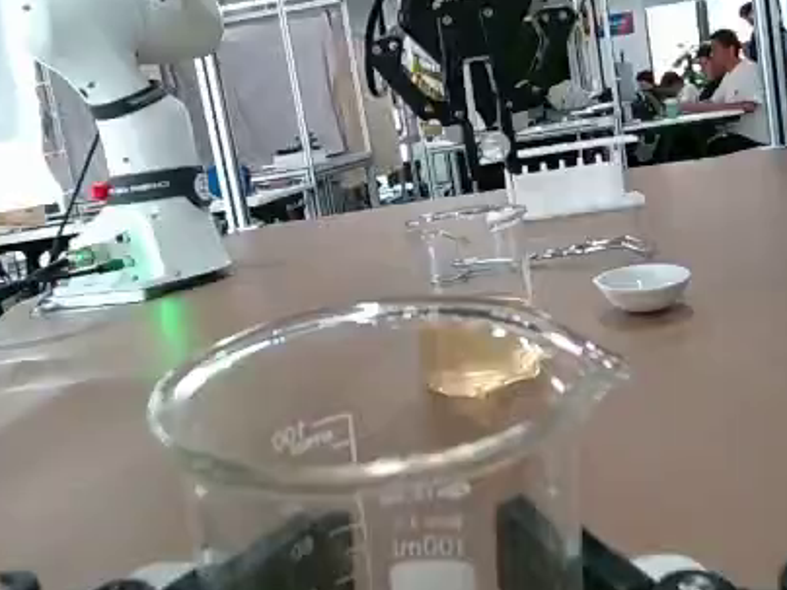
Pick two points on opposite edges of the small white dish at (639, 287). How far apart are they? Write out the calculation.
True span ≈ 6.1 cm
Edges: (597, 288), (684, 288)
Apparent span = 684 - 597 = 87 px
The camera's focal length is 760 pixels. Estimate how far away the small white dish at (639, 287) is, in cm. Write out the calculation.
Depth = focal length × true span / apparent span = 760 × 6.1 / 87 = 53.3 cm
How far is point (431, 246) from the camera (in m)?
0.46
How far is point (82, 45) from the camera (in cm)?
84.4
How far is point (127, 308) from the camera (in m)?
0.88
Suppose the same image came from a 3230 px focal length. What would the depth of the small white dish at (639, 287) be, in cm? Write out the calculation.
Depth = focal length × true span / apparent span = 3230 × 6.1 / 87 = 226.5 cm
